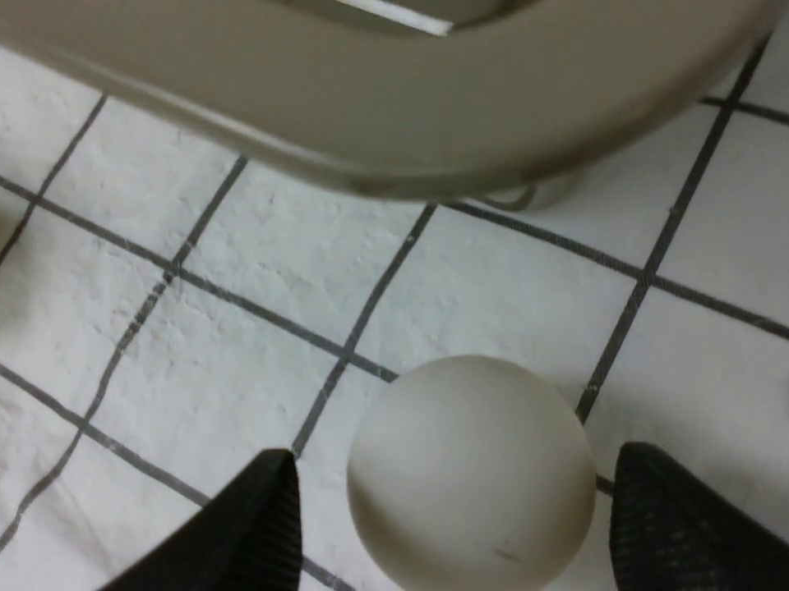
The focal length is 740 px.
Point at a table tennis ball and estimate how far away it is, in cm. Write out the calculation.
Position in the image: (472, 466)
Opposite edges: (348, 473), (594, 473)
Span in pixels = 594 - 348 = 246 px
Physical span ≈ 3.8 cm
Distance = focal length * physical span / span in pixels = 740 * 3.8 / 246 = 11.4 cm
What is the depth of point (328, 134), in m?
0.066
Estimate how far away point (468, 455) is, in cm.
10.7
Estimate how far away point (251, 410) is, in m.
0.156
